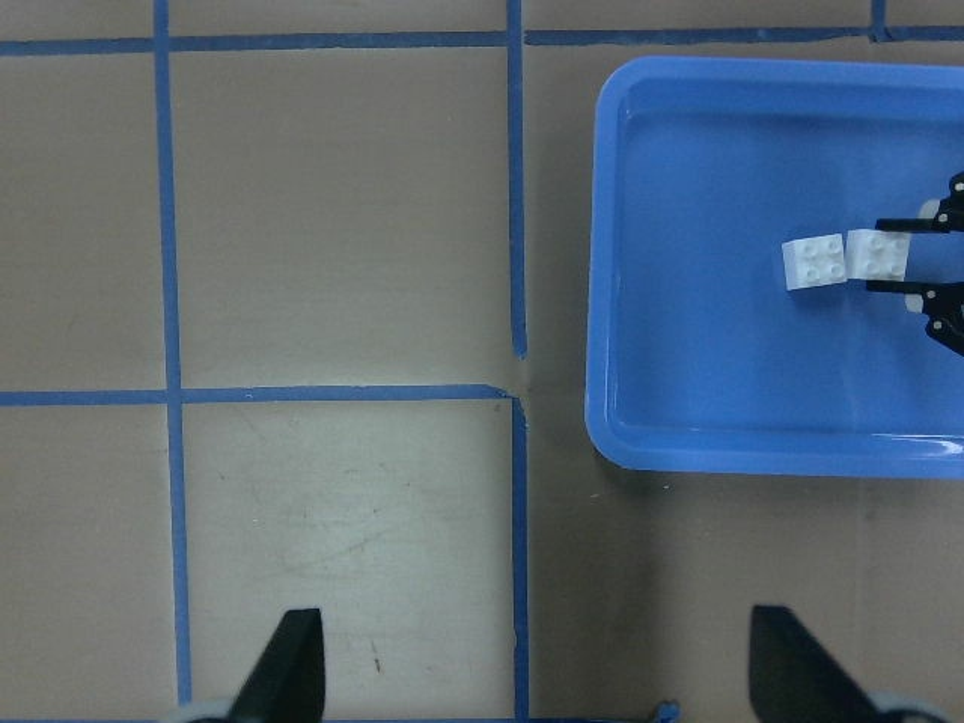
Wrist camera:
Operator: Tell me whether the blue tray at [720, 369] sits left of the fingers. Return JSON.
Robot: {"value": false}
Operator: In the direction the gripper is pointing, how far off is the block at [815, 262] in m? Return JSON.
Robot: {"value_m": 0.312}
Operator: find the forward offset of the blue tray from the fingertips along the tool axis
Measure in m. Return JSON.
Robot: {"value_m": 0.330}
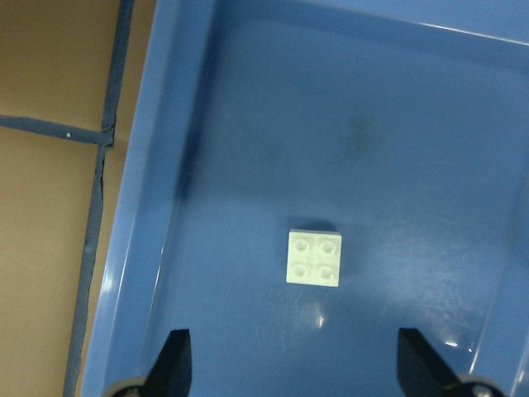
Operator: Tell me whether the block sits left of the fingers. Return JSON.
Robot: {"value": false}
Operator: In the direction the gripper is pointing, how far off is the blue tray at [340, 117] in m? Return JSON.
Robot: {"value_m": 0.116}
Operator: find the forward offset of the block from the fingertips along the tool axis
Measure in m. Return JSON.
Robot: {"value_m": 0.095}
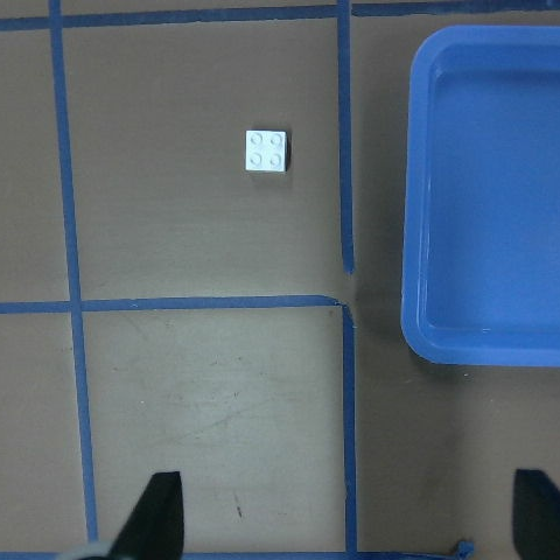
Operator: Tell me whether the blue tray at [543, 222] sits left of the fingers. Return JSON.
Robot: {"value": false}
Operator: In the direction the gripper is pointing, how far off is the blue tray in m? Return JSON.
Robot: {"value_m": 0.311}
